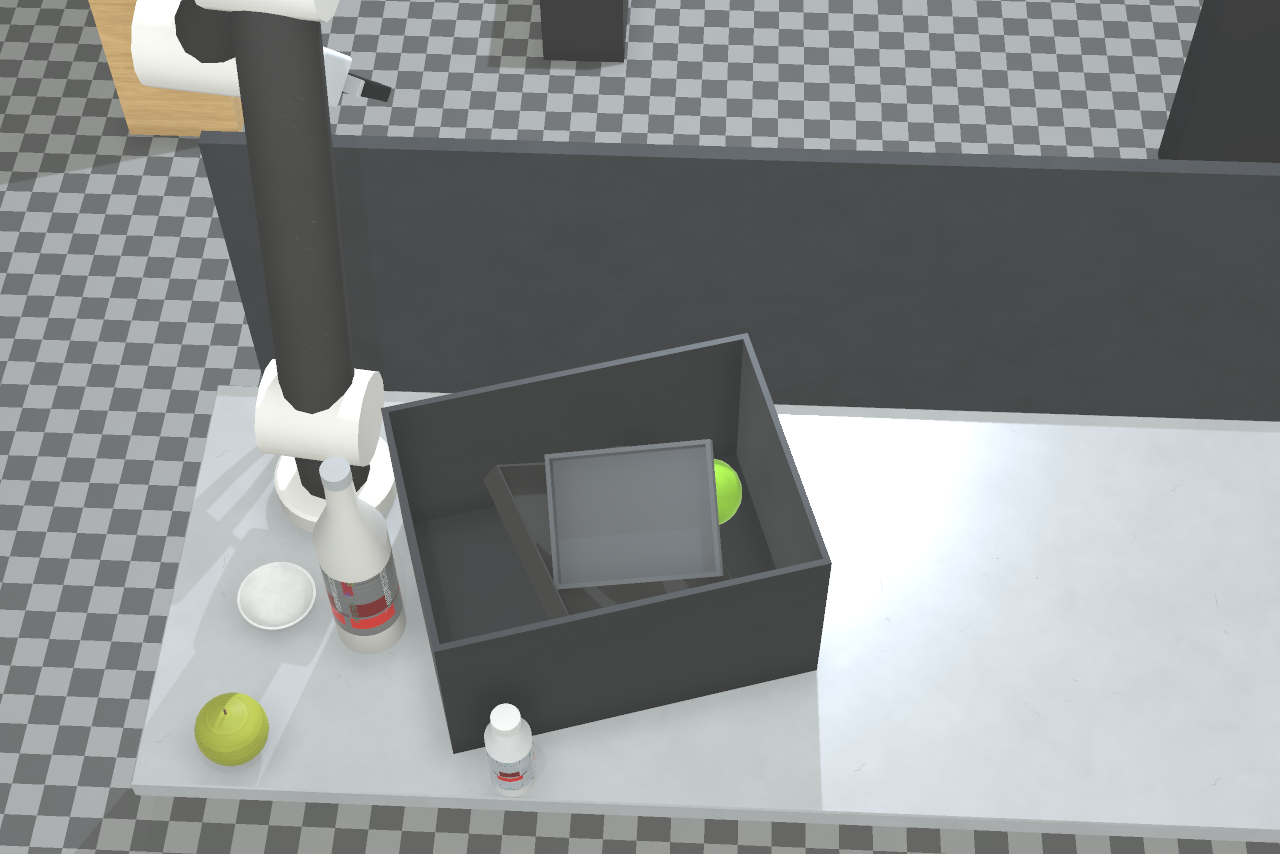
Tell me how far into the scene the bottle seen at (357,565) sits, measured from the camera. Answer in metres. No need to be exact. 2.0 meters or so.
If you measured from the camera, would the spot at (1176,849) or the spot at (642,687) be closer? Looks like the spot at (642,687).
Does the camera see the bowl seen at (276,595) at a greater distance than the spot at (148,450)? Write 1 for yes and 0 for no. 0
